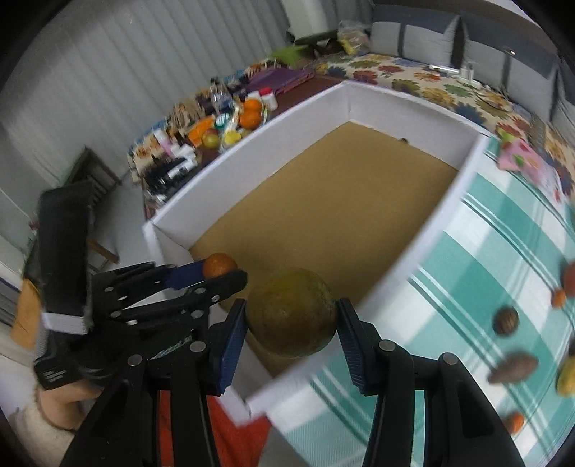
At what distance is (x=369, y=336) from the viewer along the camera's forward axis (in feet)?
0.268

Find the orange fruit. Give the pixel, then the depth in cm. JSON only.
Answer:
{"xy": [219, 265], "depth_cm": 17.6}

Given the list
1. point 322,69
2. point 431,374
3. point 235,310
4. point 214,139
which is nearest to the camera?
point 431,374

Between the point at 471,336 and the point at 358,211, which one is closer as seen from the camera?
the point at 471,336

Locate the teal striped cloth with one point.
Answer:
[503,252]

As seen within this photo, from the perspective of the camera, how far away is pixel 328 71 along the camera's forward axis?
2.878ft

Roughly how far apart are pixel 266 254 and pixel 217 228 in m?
0.115

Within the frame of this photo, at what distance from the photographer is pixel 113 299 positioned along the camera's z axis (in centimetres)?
12.1

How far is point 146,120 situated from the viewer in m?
1.851

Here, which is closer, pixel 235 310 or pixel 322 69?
pixel 235 310

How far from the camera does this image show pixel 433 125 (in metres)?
0.262

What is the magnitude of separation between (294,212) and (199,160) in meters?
0.411

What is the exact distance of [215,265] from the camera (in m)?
0.176

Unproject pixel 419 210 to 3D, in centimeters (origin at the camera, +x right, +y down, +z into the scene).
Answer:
(19.0, -5.4, 28.4)

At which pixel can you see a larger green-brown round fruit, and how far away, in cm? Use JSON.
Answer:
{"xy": [292, 317], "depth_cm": 9.3}

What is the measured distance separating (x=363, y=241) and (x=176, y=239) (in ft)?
0.964

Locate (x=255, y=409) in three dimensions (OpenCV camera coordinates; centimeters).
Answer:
(-2.9, 13.3, 14.4)

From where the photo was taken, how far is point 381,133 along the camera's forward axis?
379mm

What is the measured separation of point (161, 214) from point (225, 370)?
11.92 inches

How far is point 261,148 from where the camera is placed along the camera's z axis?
0.343 meters
